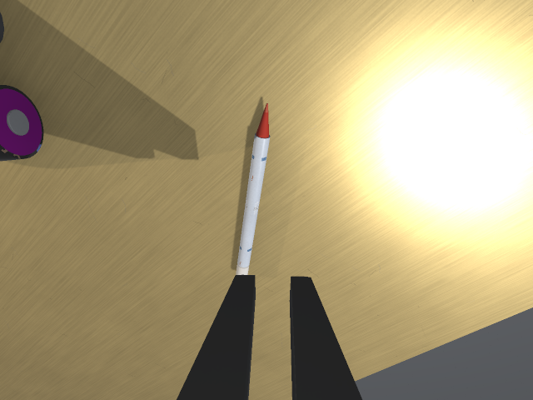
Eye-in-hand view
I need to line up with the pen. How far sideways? Measured sideways from the fingers, the position of the pen is 1.1 cm left.
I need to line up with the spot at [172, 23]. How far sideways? Measured sideways from the fingers, the position of the spot at [172, 23] is 4.5 cm left.
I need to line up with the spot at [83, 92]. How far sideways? Measured sideways from the fingers, the position of the spot at [83, 92] is 9.3 cm left.
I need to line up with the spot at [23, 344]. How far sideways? Measured sideways from the fingers, the position of the spot at [23, 344] is 20.7 cm left.
